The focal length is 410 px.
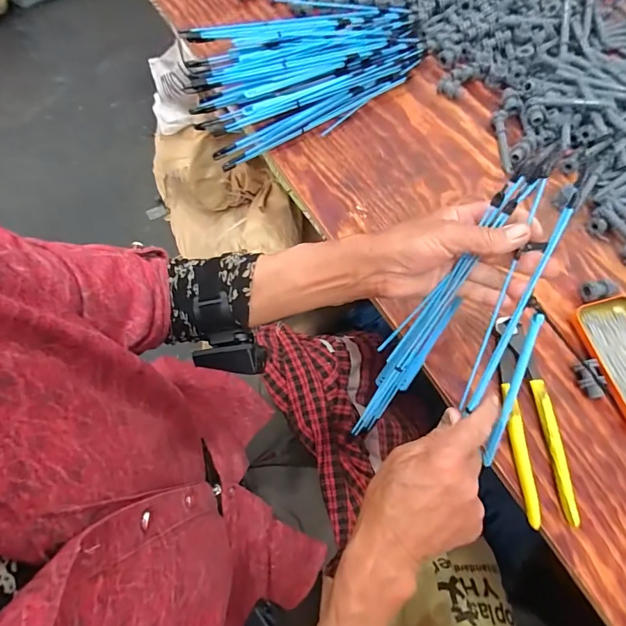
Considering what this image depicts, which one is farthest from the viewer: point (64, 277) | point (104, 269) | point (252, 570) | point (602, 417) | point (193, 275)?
point (252, 570)

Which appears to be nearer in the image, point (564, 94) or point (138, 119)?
point (564, 94)

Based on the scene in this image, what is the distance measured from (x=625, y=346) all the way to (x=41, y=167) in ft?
6.222

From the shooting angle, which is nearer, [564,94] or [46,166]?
[564,94]

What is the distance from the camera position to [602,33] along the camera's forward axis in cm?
66.6

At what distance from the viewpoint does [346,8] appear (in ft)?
1.987

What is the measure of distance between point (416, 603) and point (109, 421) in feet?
2.063

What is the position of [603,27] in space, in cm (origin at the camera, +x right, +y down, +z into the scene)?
(48.0, -47.2, 67.3)

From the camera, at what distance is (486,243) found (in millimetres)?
319

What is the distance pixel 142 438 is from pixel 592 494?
1.371 ft

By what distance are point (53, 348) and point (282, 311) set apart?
0.617 feet

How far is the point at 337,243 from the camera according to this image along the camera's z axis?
0.345 m

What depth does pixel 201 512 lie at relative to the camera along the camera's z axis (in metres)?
0.346

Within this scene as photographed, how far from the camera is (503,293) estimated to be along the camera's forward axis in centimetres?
33.3

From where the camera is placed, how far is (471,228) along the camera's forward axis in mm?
319

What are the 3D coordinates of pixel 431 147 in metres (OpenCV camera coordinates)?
(0.165, -0.231, 0.567)

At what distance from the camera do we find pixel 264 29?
56.6 centimetres

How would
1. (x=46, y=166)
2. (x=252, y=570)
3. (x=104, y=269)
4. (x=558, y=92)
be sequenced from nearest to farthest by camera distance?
(x=104, y=269)
(x=252, y=570)
(x=558, y=92)
(x=46, y=166)

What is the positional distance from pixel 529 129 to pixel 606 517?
19.05 inches

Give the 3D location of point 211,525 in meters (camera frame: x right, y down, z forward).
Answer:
(-0.089, 0.185, 0.354)

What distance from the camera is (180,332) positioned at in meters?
0.389

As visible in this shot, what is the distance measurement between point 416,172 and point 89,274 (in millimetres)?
424

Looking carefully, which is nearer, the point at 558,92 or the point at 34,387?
the point at 34,387
